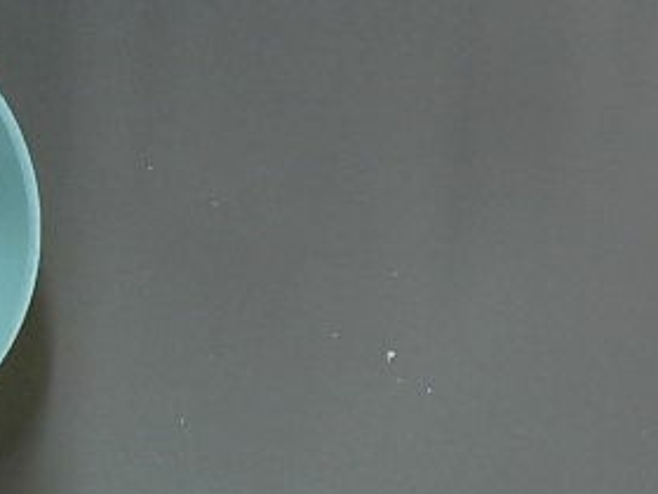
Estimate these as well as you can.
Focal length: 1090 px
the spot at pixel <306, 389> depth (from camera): 360 mm
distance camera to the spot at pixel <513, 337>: 368 mm
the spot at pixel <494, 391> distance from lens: 367 mm
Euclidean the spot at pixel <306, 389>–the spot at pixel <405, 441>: 37 mm
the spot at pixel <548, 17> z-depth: 372 mm
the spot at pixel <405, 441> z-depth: 364 mm
